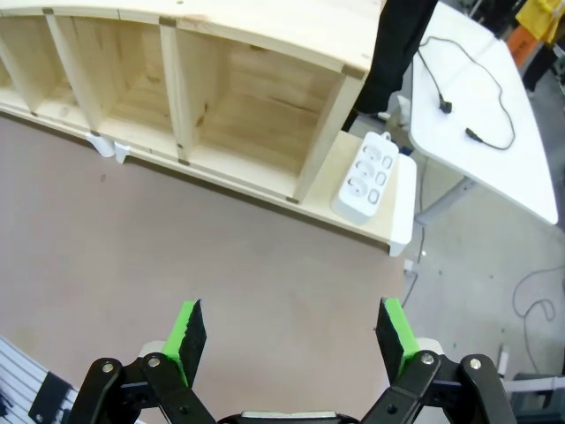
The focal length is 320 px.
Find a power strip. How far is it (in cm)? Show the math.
Location: (366, 177)
Edge pixels: (349, 167), (386, 185)
Span in pixels = √((386 − 349)² + (185 − 167)²) = 41 px
True span ≈ 7.0 cm
Distance = focal length × true span / span in pixels = 320 × 7.0 / 41 = 54.6 cm
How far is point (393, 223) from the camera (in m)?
0.542
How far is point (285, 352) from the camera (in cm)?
47.5
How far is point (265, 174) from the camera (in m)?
0.516
